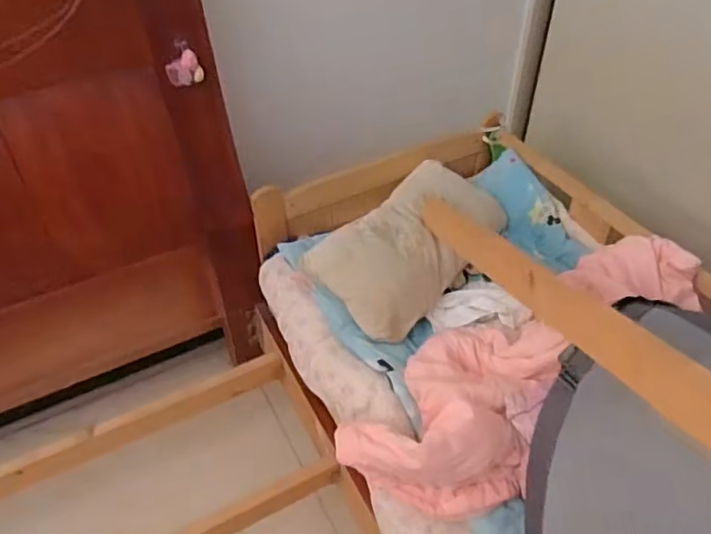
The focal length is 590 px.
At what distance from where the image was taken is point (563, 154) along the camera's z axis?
1749mm

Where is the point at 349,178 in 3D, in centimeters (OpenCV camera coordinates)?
(-1.4, -20.5, 135.8)

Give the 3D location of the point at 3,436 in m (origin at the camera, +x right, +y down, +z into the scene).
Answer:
(-0.922, 0.443, 1.537)

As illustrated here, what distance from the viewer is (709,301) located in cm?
108.0

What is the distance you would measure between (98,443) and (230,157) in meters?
0.678

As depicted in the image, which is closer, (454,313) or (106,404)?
(454,313)

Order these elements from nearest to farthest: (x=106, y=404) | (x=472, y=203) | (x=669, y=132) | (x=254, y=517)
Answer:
(x=254, y=517) < (x=472, y=203) < (x=669, y=132) < (x=106, y=404)

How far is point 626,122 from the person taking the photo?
157.9 cm

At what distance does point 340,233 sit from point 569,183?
52.4 centimetres

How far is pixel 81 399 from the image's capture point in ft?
5.475

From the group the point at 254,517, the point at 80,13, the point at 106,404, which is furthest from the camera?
the point at 106,404

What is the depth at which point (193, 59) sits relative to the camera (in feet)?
3.517

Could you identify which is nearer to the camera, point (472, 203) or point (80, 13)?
point (80, 13)

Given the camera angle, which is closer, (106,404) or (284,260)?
(284,260)

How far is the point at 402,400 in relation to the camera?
103.1cm

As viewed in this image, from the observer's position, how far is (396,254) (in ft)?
3.755

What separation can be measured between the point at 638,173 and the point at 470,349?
86.3 centimetres

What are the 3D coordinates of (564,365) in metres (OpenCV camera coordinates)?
(0.347, 0.164, 0.974)

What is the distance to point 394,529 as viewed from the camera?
36.76 inches

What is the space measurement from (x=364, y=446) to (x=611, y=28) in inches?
48.12

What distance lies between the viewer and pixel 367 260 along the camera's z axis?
1.125 metres

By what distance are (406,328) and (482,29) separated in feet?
3.002

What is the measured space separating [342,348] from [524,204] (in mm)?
567
